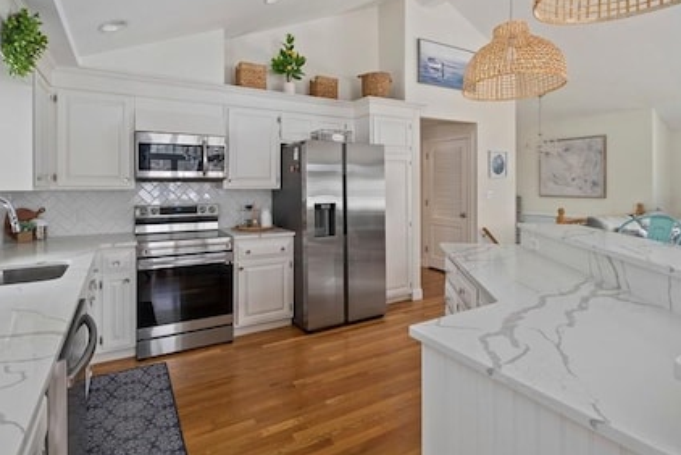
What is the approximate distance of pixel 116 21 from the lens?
228 centimetres

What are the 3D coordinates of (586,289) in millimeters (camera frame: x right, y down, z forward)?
(1034, 245, 1794)

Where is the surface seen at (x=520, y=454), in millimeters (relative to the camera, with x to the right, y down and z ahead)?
(420, 529, 1040)

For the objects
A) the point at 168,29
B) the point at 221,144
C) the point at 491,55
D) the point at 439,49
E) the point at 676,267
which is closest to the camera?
the point at 676,267

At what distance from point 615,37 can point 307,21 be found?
364 cm

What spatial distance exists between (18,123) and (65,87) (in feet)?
2.64

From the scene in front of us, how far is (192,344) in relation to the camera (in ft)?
10.3

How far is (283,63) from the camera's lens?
3637mm

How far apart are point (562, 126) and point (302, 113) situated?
17.3 ft

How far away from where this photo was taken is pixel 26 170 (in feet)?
6.76

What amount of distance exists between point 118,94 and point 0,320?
2188mm

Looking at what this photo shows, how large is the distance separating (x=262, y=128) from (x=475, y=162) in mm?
3021

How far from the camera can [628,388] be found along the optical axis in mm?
1002

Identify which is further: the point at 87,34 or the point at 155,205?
the point at 155,205

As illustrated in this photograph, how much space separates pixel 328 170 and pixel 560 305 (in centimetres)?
229

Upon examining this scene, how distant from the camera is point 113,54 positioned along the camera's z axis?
2.82 meters

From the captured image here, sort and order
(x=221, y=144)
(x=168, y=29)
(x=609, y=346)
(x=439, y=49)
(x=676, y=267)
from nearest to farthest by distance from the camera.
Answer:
(x=609, y=346) < (x=676, y=267) < (x=168, y=29) < (x=221, y=144) < (x=439, y=49)

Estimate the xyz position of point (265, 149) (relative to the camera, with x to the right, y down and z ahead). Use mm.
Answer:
(-738, -767, 3572)

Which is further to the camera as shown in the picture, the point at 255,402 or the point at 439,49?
the point at 439,49

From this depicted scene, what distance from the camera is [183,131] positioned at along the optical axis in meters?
3.11

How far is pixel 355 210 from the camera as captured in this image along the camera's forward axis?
371cm

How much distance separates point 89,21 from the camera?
2180 mm

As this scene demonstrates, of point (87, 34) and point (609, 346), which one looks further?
point (87, 34)
